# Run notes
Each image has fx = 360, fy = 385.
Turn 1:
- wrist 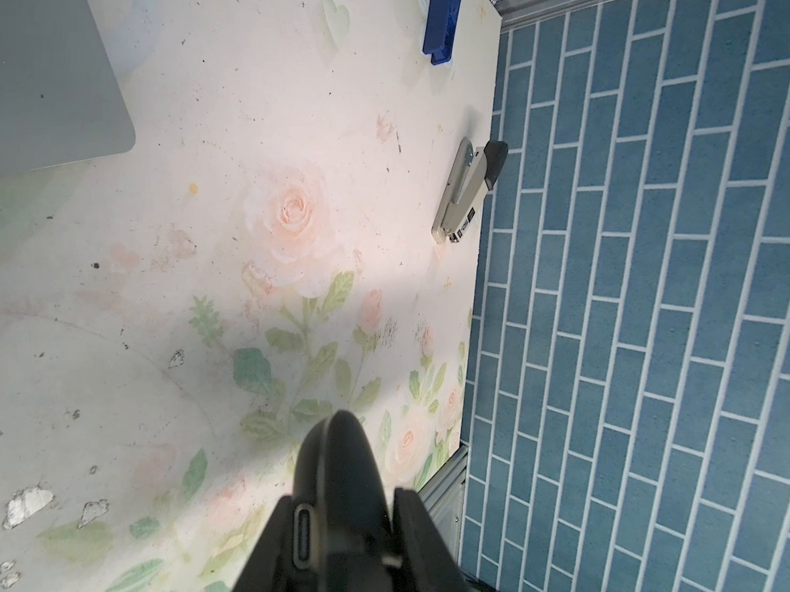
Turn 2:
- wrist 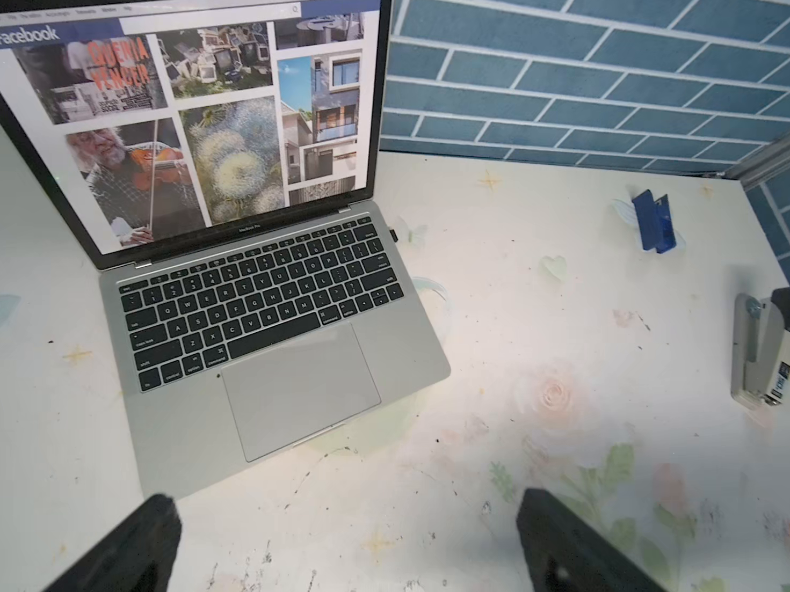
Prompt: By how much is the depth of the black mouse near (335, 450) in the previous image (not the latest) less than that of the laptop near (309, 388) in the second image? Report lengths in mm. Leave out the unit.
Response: 270

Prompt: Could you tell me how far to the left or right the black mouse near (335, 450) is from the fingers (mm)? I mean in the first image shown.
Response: 4 left

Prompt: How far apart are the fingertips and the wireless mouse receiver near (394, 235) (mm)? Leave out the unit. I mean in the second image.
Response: 361

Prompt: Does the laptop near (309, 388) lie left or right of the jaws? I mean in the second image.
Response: left

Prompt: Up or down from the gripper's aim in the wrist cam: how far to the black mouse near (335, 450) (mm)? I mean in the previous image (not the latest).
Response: 17 up

